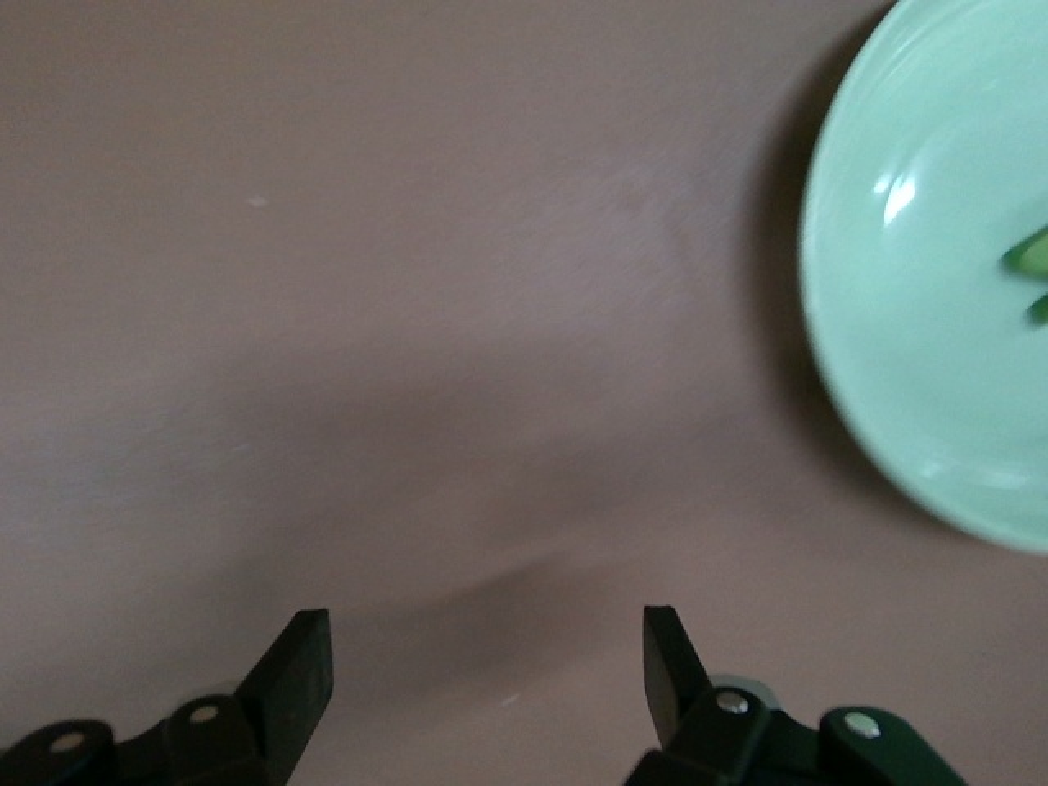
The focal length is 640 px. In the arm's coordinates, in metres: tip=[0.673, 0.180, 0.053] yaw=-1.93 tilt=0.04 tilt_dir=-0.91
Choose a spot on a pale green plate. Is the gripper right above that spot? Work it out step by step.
Pale green plate: pixel (929, 171)
Spot straight below the gripper: (492, 556)
Error right in the picture ≈ 0.146 m
Error up in the picture ≈ 0.127 m
Picture right, in the arm's axes = (cos(yaw), sin(yaw)) = (cos(-1.93), sin(-1.93)) = (-0.352, -0.936)
Picture up, in the arm's axes = (-sin(yaw), cos(yaw)) = (0.936, -0.352)
Move = error right × picture right + error up × picture up = 0.146 × (-0.352, -0.936) + 0.127 × (0.936, -0.352) = (0.067, -0.181) m
New position = tip + move = (0.673, 0.180) + (0.067, -0.181) = (0.740, -0.001) m
Length of the move = √(0.067² + (-0.181)²) = 0.193 m
Lined up (within 0.02 m)? 0.193 ≥ 0.02, so no
